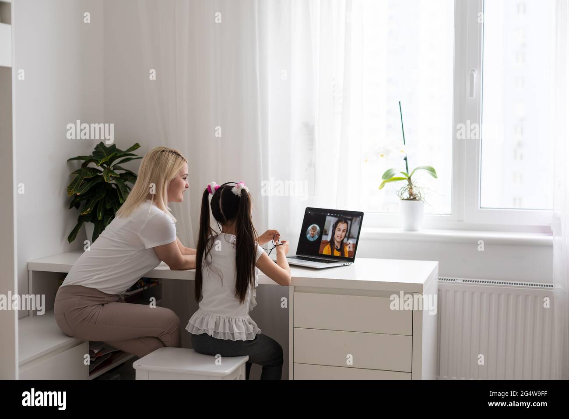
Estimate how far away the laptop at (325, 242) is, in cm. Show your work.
Edges: (288, 257), (355, 257)
True size ≈ 28.7 cm
Apparent size = 355 - 288 = 67 px
Focal length ≈ 540 px
Distance from the camera = focal length × true size / apparent size = 540 × 28.7 / 67 = 231.3 cm
